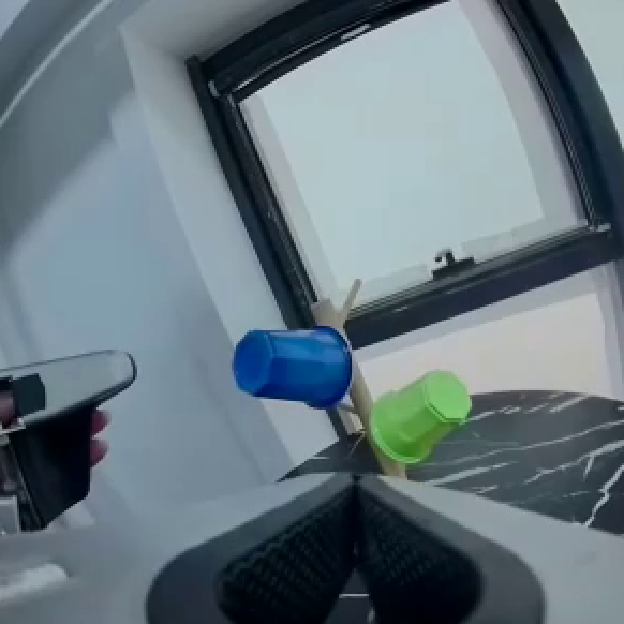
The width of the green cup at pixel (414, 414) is 5.5 cm.
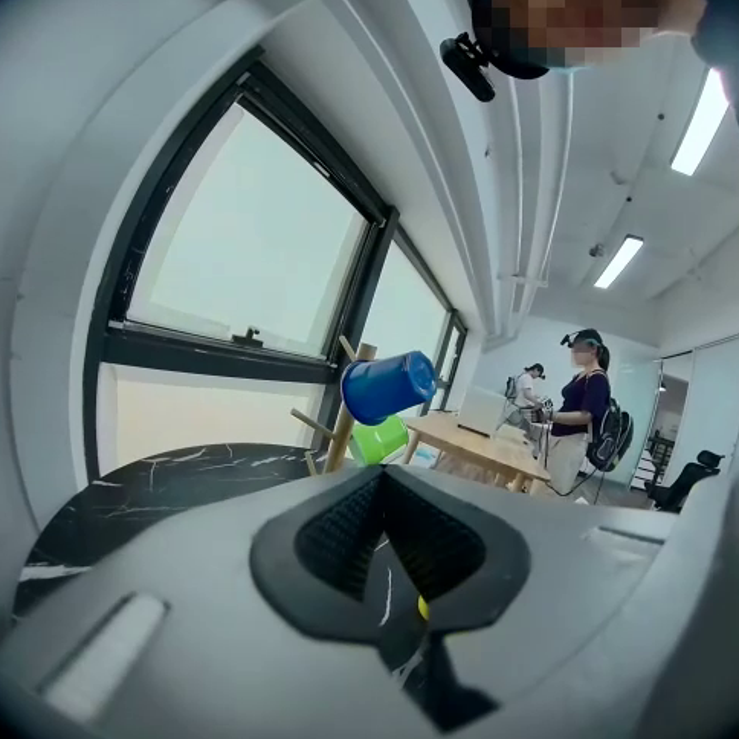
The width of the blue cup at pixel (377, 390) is 5.0 cm.
